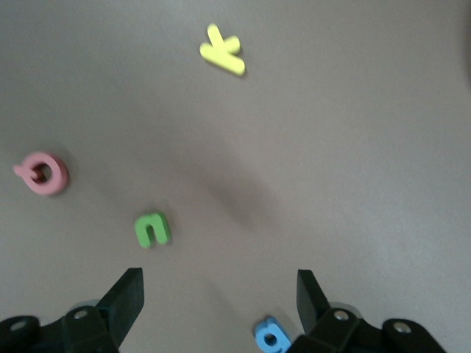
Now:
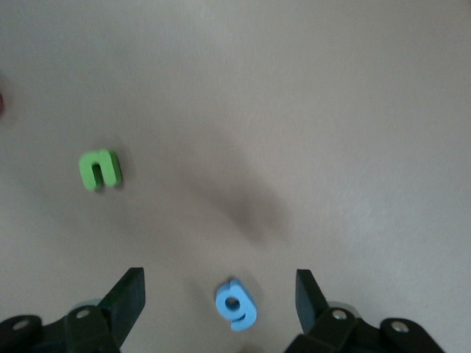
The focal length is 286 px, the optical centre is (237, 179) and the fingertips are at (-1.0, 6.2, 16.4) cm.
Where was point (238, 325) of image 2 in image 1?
out of view
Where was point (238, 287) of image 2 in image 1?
[274, 325]
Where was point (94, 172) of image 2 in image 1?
[148, 232]
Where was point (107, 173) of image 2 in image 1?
[159, 234]
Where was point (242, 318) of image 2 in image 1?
[279, 351]
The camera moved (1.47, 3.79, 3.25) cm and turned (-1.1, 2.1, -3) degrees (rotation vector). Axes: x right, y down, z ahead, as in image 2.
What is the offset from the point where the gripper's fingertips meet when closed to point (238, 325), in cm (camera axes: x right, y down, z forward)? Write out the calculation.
Same point in image 1: out of view, so can't triangulate
Depth by eye ~ 19.7 cm
Right of the camera = (x - centre x) * depth / focal length = (238 - 237) * 19.7 / 286 = 0.1 cm
Down from the camera = (y - centre y) * depth / focal length = (325 - 179) * 19.7 / 286 = 10.1 cm
From the fingertips = (right, down, depth) - fingertips = (0.1, 10.1, 19.7) - (-1.0, 6.2, 16.4) = (1.1, 3.9, 3.3) cm
Between the fingers? no
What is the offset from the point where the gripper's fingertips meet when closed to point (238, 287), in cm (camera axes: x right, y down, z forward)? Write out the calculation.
Same point in image 1: (274, 325)
Lens distortion: small
Without the rotation = (274, 325) rotated by (1.1, -2.1, 3) degrees = (256, 319)
Shift in y = 319 - 287 = 32 px
Pixels from centre = 319 - 179 = 140 px
Depth = (focal length * move down - pixels from centre * move ahead) / shift = (286 * 3.79 - 140 * 3.25) / 32 = (1083.94 - 455) / 32 = 628.94 / 32 = 19.7 cm
Right of the camera = (x - centre x) * depth / focal length = (238 - 237) * 19.7 / 286 = 0.1 cm
Down from the camera = (y - centre y) * depth / focal length = (287 - 179) * 19.7 / 286 = 7.4 cm
From the fingertips = (right, down, depth) - fingertips = (0.1, 7.4, 19.7) - (-1.0, 6.2, 16.4) = (1.1, 1.2, 3.3) cm
Between the fingers? no
